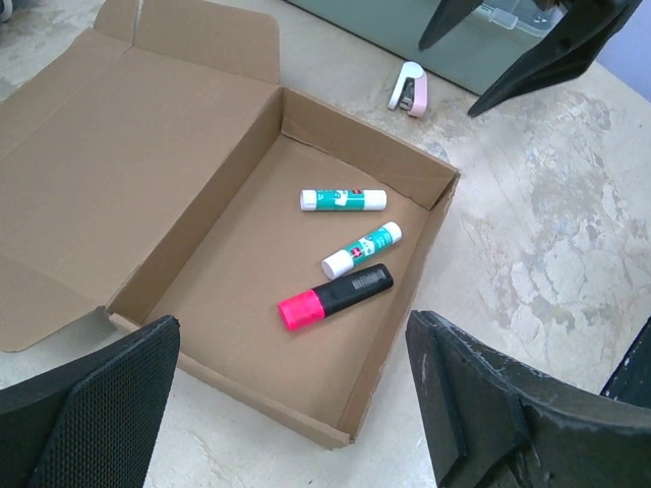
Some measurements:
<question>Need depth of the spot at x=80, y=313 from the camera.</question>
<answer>Roughly 28.4 cm</answer>
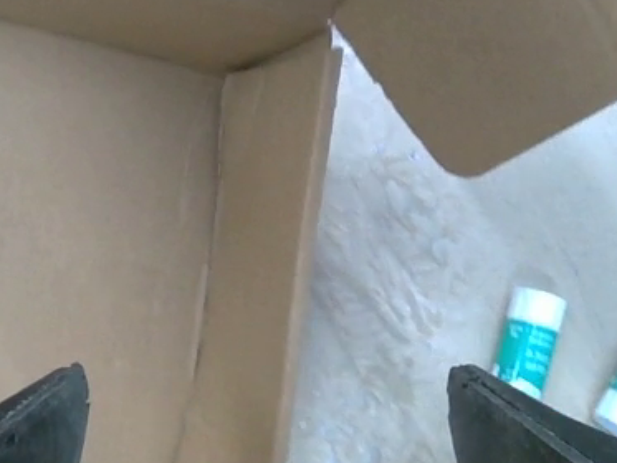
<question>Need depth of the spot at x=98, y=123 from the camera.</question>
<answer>Roughly 22.4 cm</answer>
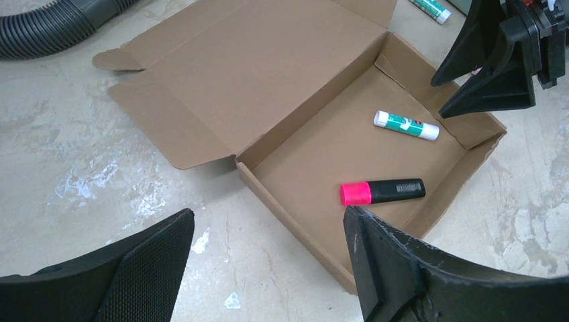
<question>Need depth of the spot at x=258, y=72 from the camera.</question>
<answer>Roughly 34.1 cm</answer>
